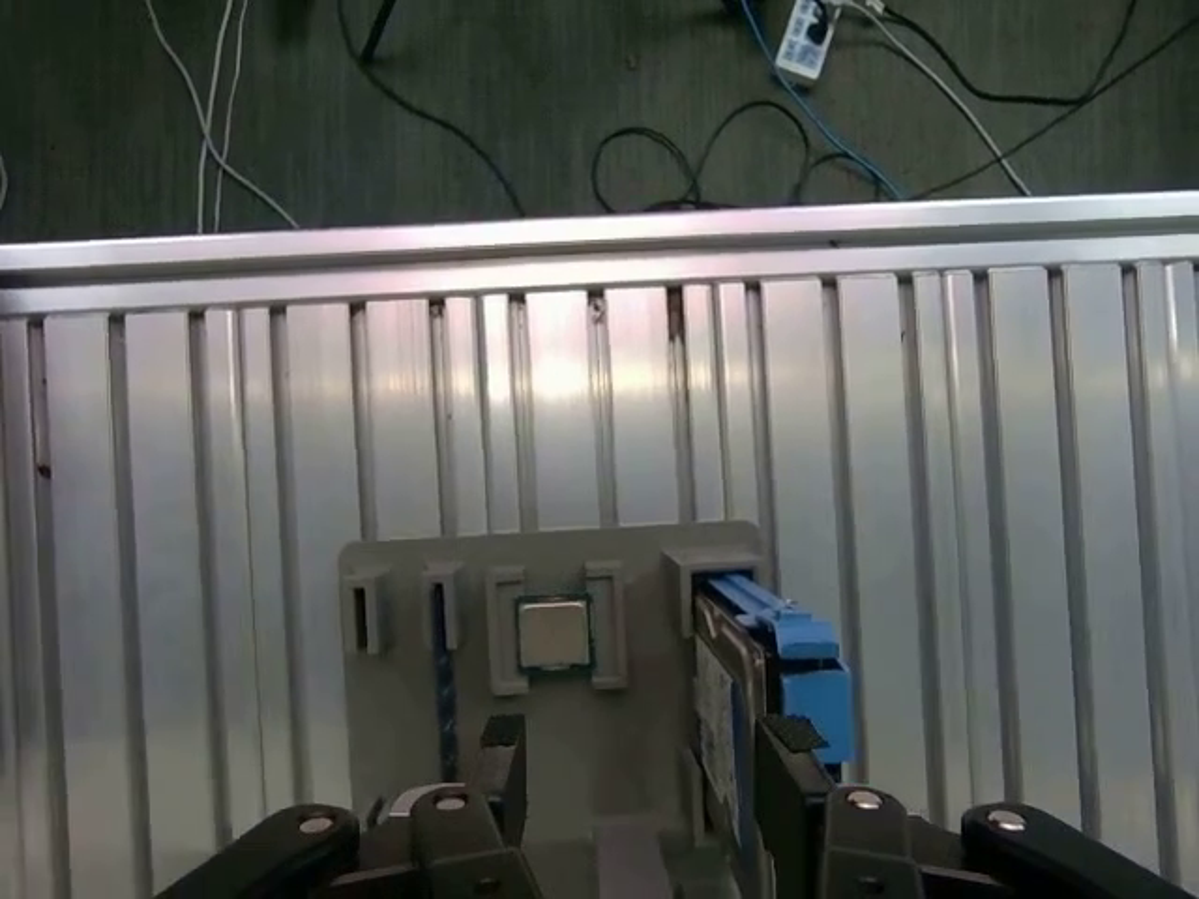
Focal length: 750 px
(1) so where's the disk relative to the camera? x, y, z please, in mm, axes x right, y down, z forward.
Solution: (47, 92, 277)
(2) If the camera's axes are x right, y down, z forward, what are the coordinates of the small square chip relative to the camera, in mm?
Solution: (-20, 84, 351)
